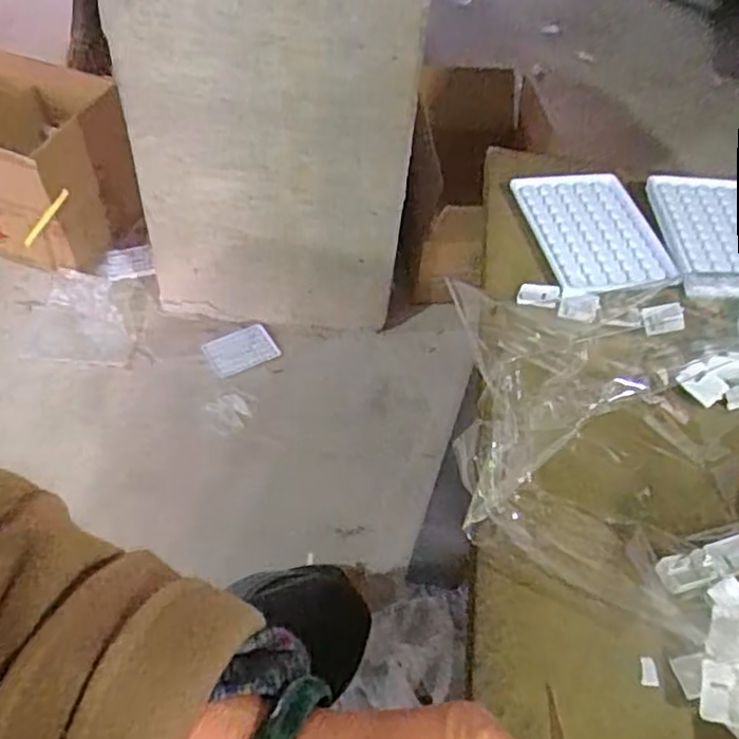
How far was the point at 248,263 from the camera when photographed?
1.255 metres

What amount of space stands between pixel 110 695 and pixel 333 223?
1.008 m

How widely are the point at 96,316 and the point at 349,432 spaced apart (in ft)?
1.767

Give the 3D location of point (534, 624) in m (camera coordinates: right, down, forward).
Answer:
(0.085, 0.131, 0.364)

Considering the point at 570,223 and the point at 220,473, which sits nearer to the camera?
the point at 570,223

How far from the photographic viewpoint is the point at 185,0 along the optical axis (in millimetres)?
880

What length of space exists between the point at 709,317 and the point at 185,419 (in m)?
0.955

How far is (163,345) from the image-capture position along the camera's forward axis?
1.329m

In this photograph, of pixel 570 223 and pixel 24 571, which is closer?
pixel 24 571

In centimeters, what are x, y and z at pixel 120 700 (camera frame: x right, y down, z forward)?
(-8.0, 10.7, 22.4)

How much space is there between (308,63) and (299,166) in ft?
0.589

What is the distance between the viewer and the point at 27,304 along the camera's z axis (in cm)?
134.3

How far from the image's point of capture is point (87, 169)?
1372 mm

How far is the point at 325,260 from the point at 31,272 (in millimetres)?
599

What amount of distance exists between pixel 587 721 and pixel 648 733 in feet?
0.093

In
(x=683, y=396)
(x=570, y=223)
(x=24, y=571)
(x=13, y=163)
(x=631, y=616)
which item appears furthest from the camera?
(x=13, y=163)

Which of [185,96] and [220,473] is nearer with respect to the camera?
[185,96]

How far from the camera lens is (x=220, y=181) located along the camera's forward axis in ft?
3.651

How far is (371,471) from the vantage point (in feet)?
3.910

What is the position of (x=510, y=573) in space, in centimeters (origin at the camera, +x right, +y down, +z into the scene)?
(7.5, 10.8, 37.4)

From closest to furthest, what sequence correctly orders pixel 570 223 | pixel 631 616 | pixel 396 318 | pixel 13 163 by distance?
1. pixel 631 616
2. pixel 570 223
3. pixel 13 163
4. pixel 396 318

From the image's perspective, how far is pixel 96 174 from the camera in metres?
1.374

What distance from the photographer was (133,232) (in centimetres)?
142.8
